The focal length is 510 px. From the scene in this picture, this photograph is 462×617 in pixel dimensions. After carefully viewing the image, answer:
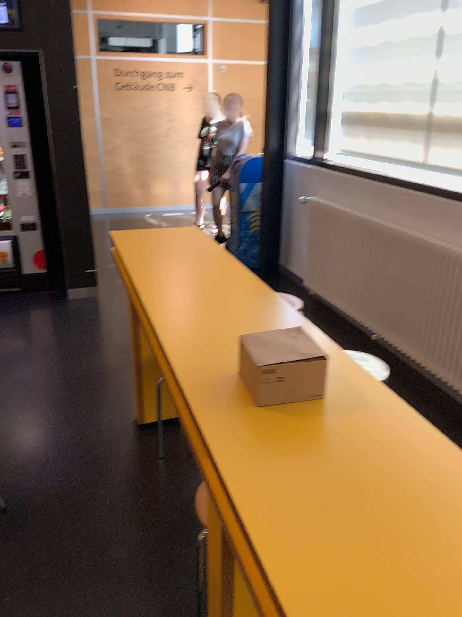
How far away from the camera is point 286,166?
459 centimetres

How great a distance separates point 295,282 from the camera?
447cm

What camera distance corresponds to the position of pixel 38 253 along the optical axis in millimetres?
4383

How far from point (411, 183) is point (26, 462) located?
260 centimetres

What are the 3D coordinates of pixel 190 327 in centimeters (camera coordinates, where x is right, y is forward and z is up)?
(-13, 161, -8)

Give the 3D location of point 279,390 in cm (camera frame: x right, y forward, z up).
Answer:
(11, 120, -21)

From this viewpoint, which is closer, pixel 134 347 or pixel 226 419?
pixel 226 419

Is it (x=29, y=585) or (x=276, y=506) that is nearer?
(x=276, y=506)

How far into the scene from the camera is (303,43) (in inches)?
171

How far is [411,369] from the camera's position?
3.23 meters

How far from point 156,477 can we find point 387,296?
1878 millimetres

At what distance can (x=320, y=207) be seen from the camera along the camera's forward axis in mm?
4008

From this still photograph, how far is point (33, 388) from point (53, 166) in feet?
6.40

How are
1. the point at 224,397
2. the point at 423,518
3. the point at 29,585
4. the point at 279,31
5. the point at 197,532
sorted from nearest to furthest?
the point at 423,518 < the point at 224,397 < the point at 29,585 < the point at 197,532 < the point at 279,31

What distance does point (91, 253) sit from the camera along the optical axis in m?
4.34

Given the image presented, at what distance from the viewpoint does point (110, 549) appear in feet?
6.24

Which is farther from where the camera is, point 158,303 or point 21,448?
point 21,448

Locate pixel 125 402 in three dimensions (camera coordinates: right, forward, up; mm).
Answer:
(-582, 2844, -558)

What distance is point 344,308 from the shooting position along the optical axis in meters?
3.89

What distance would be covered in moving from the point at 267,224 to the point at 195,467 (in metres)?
2.88

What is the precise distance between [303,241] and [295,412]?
3.40 metres

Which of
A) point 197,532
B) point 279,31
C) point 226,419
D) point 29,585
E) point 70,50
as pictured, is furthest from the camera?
point 279,31

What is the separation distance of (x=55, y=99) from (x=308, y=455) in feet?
12.0
